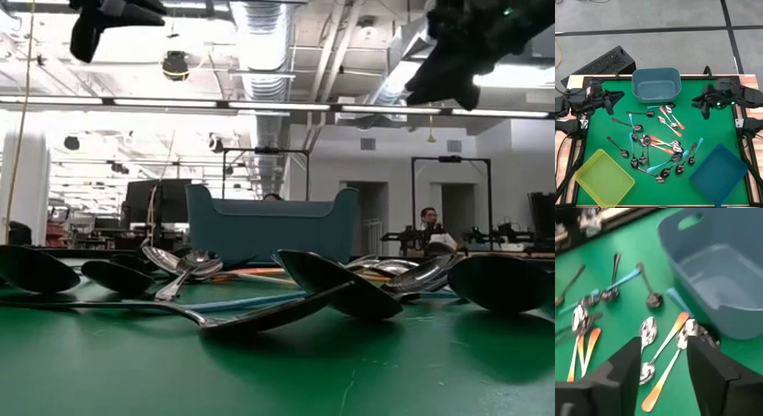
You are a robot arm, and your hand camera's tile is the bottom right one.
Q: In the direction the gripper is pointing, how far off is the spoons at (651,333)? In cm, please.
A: about 22 cm
